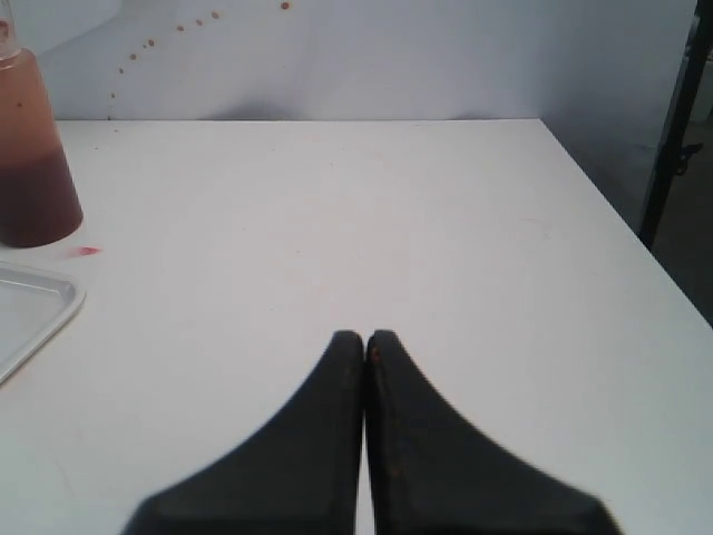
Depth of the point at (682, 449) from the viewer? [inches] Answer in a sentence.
The image puts the point at (682, 449) at a depth of 12.2 in.
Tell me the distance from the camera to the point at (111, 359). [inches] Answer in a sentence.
The distance from the camera to the point at (111, 359) is 14.2 in.
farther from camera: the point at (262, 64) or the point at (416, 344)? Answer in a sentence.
Of the point at (262, 64) and the point at (416, 344), the one with the larger depth is the point at (262, 64).
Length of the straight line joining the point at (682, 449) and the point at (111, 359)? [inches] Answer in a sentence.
The vector from the point at (682, 449) to the point at (111, 359) has a length of 13.7 in.
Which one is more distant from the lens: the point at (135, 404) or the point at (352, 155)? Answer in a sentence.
Of the point at (135, 404) and the point at (352, 155), the more distant from the viewpoint is the point at (352, 155).
